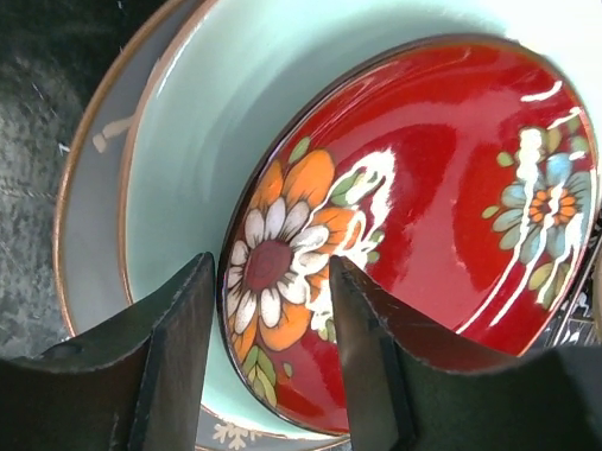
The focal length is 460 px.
**Question:** Where should a robot be, left or right of the red floral plate seen at column 439, row 169, to push it away from the side edge of the picture it's nearest?
**Answer:** Right.

**Question:** For the slowest grab of the red floral plate seen at column 439, row 169, should the gripper parked at the left or right edge of the picture be used?
**Answer:** Left.

